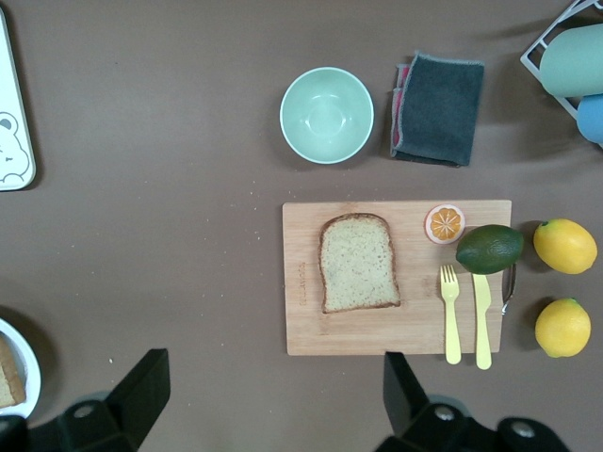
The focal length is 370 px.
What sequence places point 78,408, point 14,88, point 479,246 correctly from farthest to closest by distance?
point 14,88
point 479,246
point 78,408

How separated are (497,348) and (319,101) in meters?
0.458

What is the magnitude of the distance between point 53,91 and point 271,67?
31.9 cm

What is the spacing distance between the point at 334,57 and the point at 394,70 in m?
0.086

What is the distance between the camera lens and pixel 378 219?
1.707 feet

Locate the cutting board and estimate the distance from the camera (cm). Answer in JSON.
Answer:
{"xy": [396, 330], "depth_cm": 55.6}

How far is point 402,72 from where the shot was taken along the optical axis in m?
0.498

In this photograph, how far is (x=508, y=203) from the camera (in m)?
0.518

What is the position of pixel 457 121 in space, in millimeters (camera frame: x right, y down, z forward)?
(211, -145, 499)

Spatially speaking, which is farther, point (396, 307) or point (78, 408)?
point (396, 307)

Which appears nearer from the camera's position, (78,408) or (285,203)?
(78,408)

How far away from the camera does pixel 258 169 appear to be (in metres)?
0.533

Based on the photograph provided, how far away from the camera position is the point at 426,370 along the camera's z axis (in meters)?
0.580

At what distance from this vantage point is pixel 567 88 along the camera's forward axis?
0.441m

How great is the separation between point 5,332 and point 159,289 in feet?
0.794

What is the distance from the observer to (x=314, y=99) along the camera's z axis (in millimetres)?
494

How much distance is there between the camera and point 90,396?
0.608m

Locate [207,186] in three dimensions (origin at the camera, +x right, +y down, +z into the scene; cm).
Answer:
(-14.2, -6.0, 54.0)
